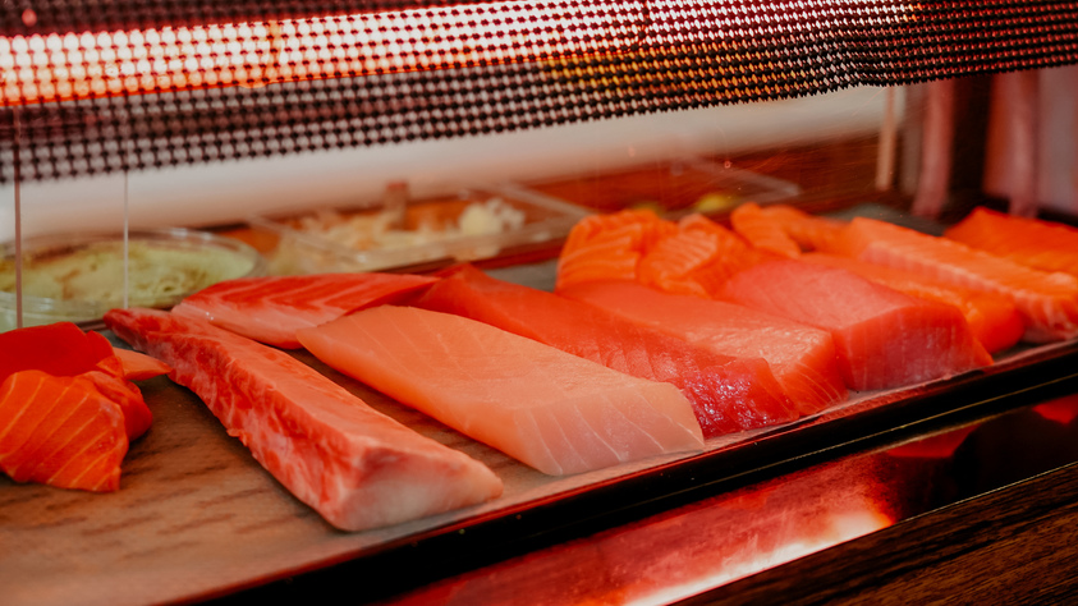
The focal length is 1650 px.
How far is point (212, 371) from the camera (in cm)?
59.9
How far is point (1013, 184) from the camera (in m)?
0.856
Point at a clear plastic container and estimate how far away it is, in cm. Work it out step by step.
Pixel: (414, 232)
Edges: (267, 249), (587, 214)
Size in pixels = √((587 − 267)² + (249 − 214)²) = 322 px
Physical size ≈ 16.0 cm
Depth = focal length × physical size ÷ size in pixels = 1650 × 16.0 ÷ 322 = 82.0 cm
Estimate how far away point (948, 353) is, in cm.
65.9
